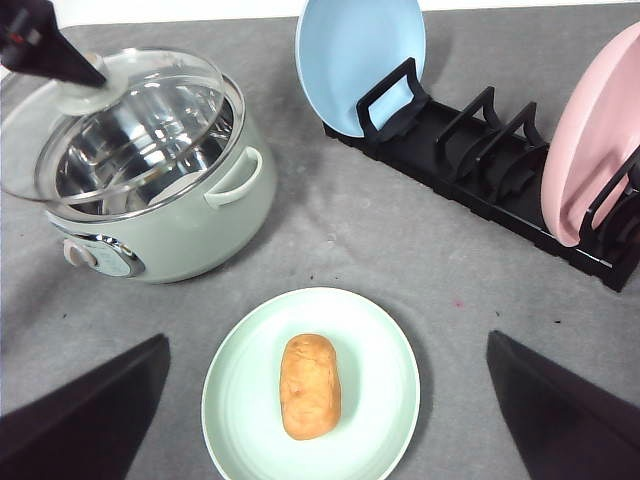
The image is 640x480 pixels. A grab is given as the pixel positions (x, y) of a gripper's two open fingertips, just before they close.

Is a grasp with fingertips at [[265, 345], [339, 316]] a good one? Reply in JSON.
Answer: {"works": false, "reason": "slips"}

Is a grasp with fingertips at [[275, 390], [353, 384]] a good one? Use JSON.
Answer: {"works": true}

